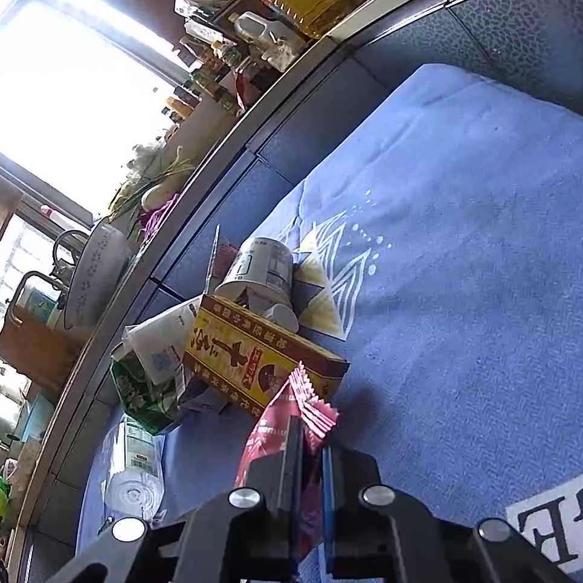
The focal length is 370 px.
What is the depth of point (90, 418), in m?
0.89
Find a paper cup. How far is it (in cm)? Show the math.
Position in the image: (260, 269)
Edge pixels: (230, 267), (292, 273)
Size in the image = √((292 − 230)² + (273 − 267)²) = 62 px
Physical size ≈ 5.3 cm
Depth = focal length × physical size ÷ size in the image = 370 × 5.3 ÷ 62 = 31.6 cm
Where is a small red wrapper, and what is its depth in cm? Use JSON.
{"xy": [297, 400], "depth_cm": 13.1}
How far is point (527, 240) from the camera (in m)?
0.16
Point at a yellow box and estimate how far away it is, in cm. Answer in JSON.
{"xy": [237, 350], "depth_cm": 24.3}
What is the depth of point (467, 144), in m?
0.22
